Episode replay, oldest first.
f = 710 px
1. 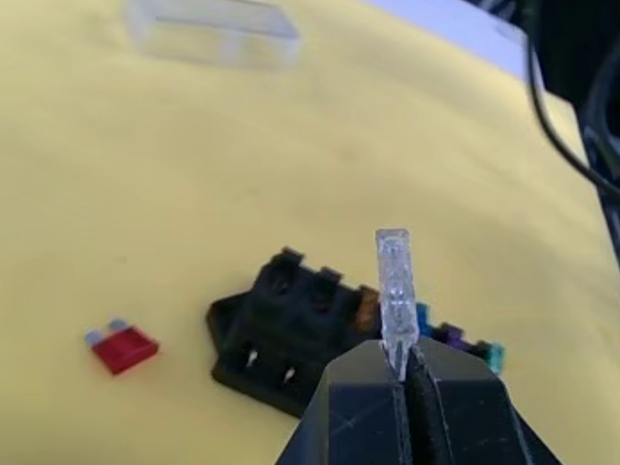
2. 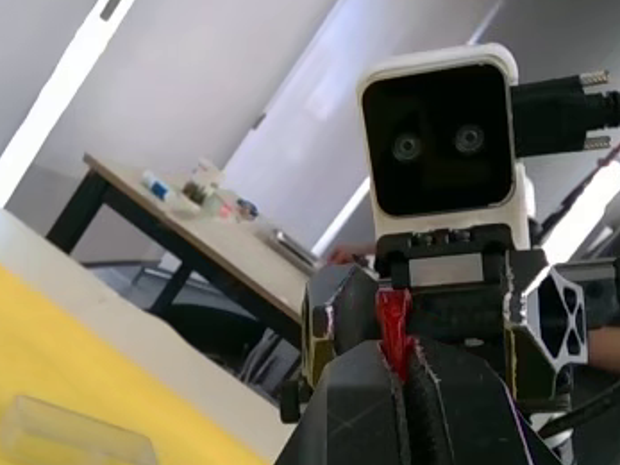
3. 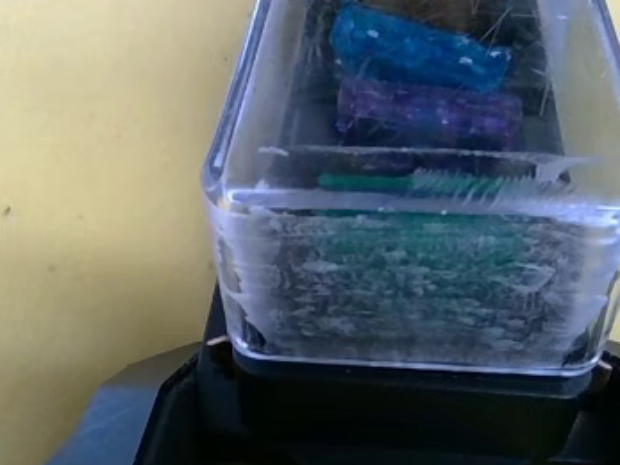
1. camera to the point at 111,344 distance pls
10.1cm
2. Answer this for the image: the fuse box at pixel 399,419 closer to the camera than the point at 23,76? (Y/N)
Y
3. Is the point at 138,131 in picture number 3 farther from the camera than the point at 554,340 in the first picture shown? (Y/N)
N
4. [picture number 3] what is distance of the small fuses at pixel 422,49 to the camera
7.9cm
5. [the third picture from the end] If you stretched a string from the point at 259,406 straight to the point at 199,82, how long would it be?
20.7cm
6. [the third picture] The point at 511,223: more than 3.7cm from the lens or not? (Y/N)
Y
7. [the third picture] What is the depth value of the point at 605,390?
8.1cm
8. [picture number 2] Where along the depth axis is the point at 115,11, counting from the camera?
149.5cm
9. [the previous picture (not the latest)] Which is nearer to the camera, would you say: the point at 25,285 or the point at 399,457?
The point at 399,457
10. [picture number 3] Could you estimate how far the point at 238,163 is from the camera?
6.6cm
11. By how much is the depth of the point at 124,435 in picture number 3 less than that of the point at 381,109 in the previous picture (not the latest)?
14.5cm
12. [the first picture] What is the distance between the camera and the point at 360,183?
36.9cm
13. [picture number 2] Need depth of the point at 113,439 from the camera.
41.9cm
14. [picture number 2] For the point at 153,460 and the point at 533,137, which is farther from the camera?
The point at 153,460
